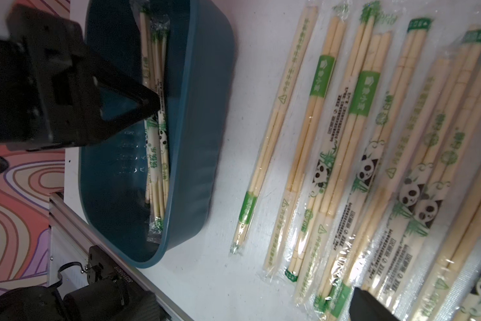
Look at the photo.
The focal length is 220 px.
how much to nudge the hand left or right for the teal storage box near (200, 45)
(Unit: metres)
0.045 m left

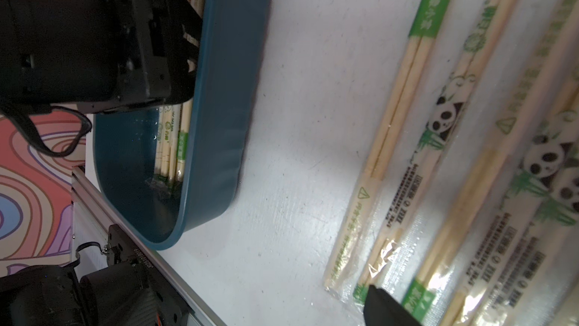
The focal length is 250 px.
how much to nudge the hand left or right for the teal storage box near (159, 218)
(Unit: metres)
0.097 m left

